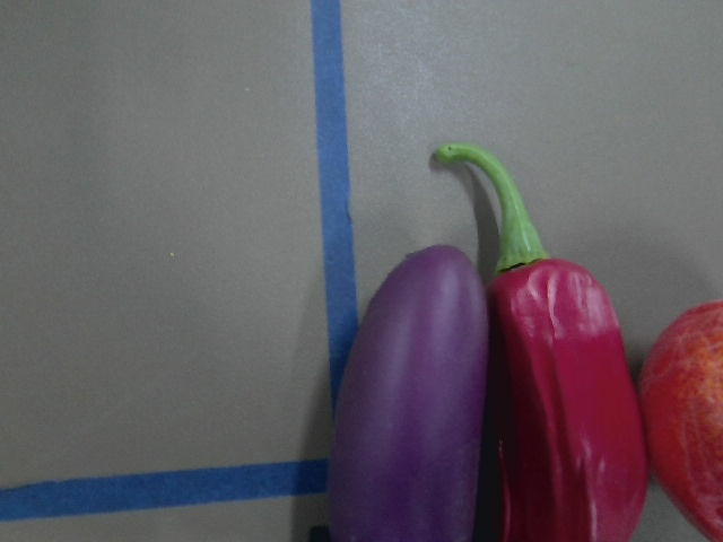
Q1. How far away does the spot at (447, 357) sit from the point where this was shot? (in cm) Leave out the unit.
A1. 12.7

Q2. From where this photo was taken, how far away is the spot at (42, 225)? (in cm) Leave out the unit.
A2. 15.3

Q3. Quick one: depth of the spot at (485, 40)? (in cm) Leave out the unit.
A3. 18.8

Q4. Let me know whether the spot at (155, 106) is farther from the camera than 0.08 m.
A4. yes

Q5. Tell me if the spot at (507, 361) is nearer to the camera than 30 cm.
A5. yes

